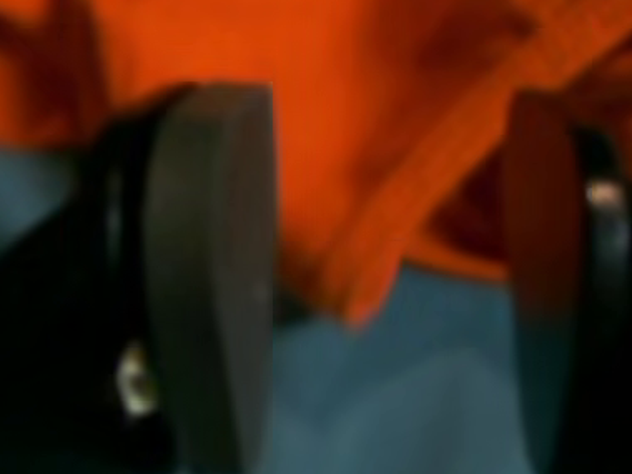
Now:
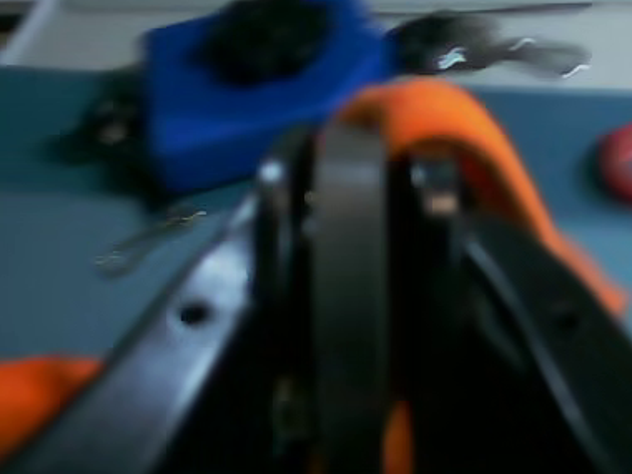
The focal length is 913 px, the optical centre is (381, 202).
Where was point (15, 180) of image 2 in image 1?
out of view
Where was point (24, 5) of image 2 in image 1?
out of view
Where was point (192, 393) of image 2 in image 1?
on the gripper
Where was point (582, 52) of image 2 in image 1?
out of view
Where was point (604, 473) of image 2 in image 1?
on the gripper
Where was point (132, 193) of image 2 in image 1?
out of view
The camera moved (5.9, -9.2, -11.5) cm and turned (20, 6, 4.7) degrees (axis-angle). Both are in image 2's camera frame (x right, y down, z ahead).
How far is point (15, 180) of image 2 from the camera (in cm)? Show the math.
In image 1: out of view, so can't triangulate
Estimated depth ≈ 49.4 cm
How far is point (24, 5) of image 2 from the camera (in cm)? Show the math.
In image 1: out of view, so can't triangulate
Estimated depth ≈ 60.4 cm
